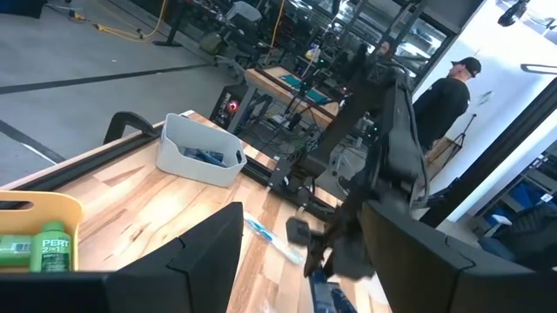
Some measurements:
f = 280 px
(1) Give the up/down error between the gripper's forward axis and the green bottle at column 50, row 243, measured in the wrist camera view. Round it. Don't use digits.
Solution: Down: fifteen centimetres.
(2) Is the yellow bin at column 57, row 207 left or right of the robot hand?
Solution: Left.
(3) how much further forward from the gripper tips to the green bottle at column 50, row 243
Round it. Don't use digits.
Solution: Eighteen centimetres.
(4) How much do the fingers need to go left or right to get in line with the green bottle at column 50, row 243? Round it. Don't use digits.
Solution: Left: twenty-eight centimetres.
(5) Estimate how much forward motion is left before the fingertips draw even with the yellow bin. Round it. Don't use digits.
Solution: Twenty-one centimetres.
